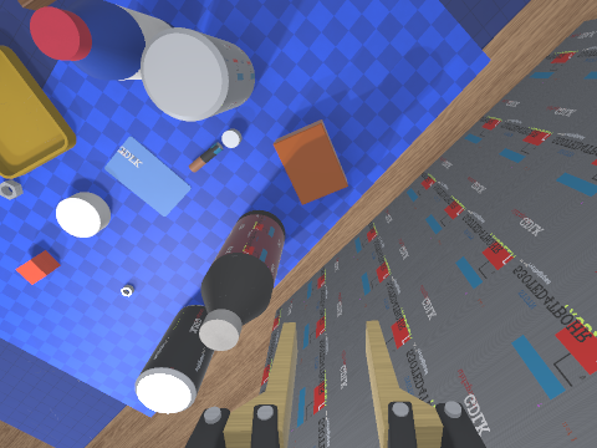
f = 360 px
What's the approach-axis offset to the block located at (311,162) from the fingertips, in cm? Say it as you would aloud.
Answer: twenty-six centimetres
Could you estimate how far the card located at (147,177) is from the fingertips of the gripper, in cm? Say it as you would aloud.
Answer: thirty-six centimetres
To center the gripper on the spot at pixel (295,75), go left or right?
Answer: left
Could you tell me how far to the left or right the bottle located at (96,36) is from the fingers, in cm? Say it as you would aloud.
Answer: left by sixteen centimetres
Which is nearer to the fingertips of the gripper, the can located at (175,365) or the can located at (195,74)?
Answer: the can located at (195,74)
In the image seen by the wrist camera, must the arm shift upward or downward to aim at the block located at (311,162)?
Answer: up
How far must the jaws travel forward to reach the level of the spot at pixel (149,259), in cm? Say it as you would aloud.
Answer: thirty centimetres
